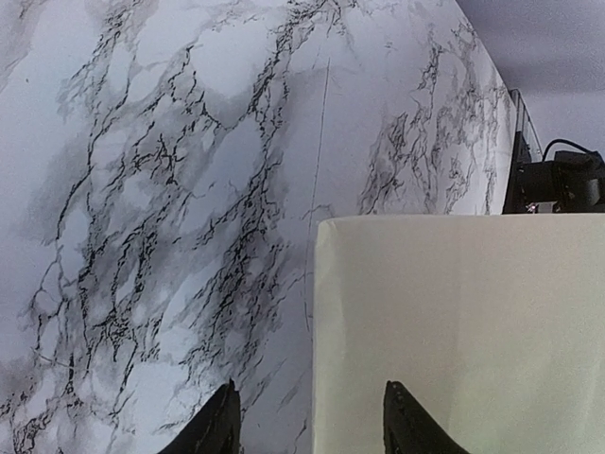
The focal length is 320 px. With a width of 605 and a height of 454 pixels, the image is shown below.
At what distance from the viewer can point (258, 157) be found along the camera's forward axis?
17.4cm

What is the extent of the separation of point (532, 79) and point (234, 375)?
2.169ft

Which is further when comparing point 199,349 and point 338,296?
point 338,296

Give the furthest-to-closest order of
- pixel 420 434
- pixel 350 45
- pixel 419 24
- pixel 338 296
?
1. pixel 419 24
2. pixel 350 45
3. pixel 338 296
4. pixel 420 434

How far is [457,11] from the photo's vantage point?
13.83 inches

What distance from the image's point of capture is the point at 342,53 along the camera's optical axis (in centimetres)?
21.4

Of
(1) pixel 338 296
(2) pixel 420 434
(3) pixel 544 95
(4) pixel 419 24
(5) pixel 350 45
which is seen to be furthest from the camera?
(3) pixel 544 95

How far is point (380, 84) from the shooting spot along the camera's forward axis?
23.6cm

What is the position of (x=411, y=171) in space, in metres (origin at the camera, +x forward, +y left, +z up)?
(0.253, -0.086, 0.051)

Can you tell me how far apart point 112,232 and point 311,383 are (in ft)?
0.487

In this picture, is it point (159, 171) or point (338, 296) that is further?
point (338, 296)

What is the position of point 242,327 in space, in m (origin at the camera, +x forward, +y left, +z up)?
(0.166, 0.036, -0.051)

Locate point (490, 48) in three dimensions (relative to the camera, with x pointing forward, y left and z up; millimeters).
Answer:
(450, -331, 336)

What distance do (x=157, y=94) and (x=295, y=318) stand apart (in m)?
0.147

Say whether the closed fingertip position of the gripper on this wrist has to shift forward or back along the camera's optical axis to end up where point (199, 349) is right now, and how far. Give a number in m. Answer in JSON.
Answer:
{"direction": "forward", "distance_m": 0.059}

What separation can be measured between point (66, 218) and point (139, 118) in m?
0.060

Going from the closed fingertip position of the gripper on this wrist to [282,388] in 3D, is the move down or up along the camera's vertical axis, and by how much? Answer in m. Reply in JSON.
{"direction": "down", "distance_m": 0.041}

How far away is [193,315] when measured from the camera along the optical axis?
15.1 centimetres

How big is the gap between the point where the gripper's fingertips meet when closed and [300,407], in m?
0.110

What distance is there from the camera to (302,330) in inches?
7.40

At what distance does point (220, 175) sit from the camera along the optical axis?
0.161 meters

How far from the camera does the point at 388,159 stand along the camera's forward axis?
237 mm

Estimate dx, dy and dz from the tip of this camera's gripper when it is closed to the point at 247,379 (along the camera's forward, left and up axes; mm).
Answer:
(73, 36, -30)

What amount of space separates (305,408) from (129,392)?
4.39 inches

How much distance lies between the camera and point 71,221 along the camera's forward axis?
0.386ft

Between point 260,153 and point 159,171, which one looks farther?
point 260,153

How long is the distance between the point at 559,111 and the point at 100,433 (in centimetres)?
78.1
